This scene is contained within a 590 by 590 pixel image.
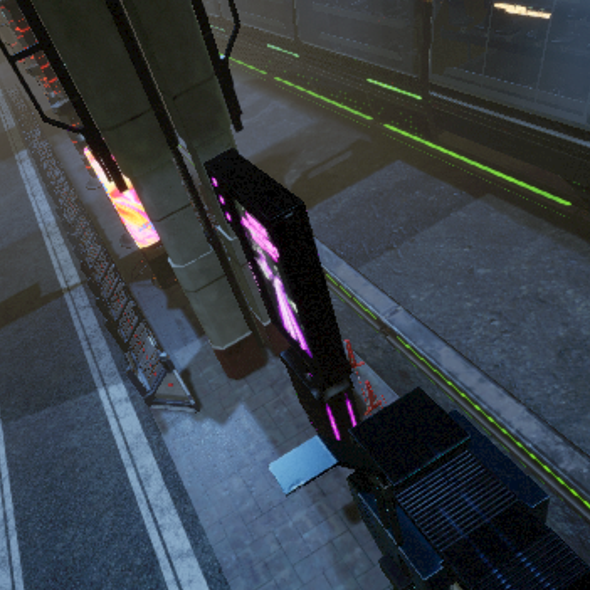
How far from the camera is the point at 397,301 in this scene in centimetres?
1556

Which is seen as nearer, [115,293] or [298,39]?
[115,293]

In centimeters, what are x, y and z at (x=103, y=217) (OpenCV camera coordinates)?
(-780, -304, 2192)

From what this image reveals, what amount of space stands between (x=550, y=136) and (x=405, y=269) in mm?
4877

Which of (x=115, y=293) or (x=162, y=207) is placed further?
(x=115, y=293)

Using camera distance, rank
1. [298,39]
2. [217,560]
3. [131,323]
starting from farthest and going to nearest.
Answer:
[298,39] → [131,323] → [217,560]

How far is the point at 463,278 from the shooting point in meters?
15.6

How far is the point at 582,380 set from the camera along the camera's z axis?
12181mm

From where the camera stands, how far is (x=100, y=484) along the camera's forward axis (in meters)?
11.8

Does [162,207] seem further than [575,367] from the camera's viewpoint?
No

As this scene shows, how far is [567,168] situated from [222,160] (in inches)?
403

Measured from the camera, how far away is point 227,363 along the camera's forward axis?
12800mm

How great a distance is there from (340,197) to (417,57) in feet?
16.3

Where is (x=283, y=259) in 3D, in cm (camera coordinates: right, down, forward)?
(-17, -43, 713)

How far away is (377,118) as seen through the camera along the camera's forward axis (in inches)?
930

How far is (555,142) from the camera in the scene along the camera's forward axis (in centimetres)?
1449

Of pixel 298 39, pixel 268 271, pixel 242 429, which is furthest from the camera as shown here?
pixel 298 39

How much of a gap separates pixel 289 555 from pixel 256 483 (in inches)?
70.0

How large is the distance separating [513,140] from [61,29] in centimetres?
1207

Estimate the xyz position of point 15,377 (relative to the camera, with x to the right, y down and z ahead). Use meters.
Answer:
(-8.45, 2.51, 15.62)

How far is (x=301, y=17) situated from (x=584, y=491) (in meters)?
20.7

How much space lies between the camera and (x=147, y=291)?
56.5 feet

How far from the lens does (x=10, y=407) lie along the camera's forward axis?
48.1 ft
